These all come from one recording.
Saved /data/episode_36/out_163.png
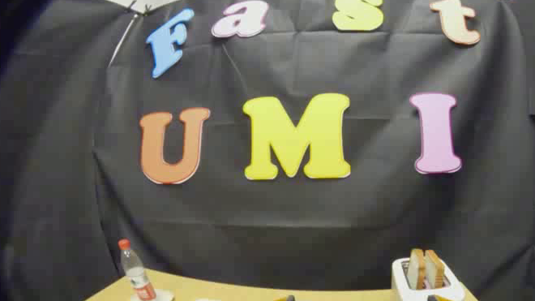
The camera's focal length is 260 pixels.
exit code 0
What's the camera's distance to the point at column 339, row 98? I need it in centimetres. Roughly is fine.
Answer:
81 centimetres
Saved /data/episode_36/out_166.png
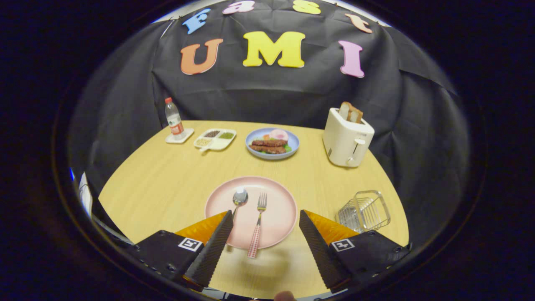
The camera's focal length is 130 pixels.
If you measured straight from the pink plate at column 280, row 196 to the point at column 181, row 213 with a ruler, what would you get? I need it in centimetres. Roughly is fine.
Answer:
26 centimetres
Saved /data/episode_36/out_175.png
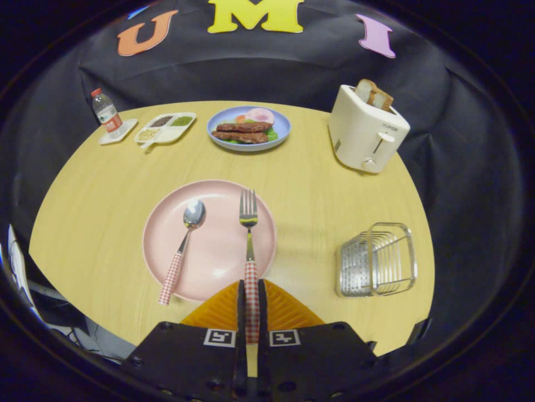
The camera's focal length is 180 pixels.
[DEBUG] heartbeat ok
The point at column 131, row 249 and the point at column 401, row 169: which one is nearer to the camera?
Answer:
The point at column 131, row 249
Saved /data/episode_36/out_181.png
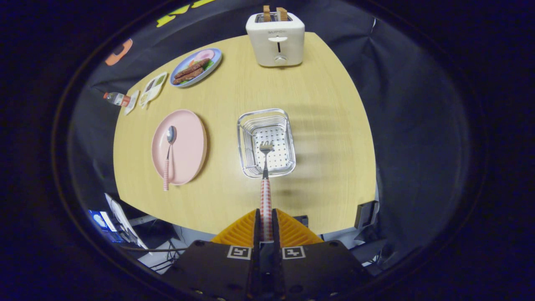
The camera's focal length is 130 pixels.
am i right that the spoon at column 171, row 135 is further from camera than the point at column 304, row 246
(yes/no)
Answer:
Yes
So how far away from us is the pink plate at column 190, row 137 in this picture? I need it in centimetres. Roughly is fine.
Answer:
30 centimetres
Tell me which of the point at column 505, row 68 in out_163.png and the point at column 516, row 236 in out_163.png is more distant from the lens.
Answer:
The point at column 505, row 68 in out_163.png
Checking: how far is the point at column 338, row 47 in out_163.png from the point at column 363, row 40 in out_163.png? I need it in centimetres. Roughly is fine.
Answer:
10 centimetres
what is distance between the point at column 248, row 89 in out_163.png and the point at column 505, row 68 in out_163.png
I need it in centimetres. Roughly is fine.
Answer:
95 centimetres
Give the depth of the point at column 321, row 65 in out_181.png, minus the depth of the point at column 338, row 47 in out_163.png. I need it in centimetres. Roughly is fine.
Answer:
-55 centimetres
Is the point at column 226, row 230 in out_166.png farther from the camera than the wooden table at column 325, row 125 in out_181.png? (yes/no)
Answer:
No
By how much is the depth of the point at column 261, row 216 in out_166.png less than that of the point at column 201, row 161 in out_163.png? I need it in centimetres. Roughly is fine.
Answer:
65 centimetres
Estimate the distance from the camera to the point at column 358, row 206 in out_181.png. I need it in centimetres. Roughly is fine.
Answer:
24 centimetres
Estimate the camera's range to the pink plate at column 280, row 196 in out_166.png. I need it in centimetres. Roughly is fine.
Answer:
31 centimetres
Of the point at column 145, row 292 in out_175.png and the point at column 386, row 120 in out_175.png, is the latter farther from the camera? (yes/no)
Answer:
Yes
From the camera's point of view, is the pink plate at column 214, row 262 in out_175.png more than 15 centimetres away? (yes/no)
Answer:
Yes
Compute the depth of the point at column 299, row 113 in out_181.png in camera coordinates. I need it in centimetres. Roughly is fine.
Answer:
28 centimetres
